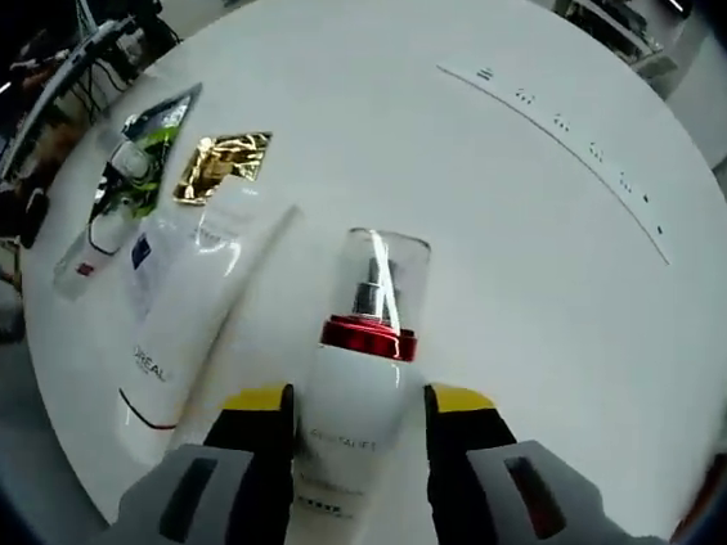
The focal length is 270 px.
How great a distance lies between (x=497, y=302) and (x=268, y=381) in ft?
0.423

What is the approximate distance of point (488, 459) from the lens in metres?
0.054

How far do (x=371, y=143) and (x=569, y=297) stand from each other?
162 mm

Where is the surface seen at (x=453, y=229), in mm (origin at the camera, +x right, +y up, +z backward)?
(51, 24, -147)

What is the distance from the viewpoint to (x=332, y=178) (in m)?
0.159

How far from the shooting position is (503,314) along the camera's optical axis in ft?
0.437

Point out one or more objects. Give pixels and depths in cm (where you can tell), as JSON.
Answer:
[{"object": "marked strip", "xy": [557, 126], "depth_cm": 17.0}, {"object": "small tube", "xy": [88, 250]}, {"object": "long white tube", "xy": [174, 332], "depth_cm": 11.4}, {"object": "white table", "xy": [519, 252], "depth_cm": 14.2}, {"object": "gold sachet", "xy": [223, 165], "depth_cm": 16.5}, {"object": "white pump bottle", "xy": [354, 413], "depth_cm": 8.5}]

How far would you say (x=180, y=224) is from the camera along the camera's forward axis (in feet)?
0.513

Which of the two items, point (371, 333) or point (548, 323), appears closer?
point (371, 333)

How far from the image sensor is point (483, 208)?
150mm

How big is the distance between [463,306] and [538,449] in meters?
0.089

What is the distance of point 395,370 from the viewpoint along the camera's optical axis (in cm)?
9.3

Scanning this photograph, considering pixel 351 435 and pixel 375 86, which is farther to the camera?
pixel 375 86

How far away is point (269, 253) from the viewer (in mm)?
148

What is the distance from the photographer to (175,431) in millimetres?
120

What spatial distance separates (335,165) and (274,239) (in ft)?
0.197

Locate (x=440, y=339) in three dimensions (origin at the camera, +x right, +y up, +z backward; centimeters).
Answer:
(3.9, -3.4, -13.2)

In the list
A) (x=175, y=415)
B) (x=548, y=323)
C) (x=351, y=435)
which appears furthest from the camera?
(x=548, y=323)
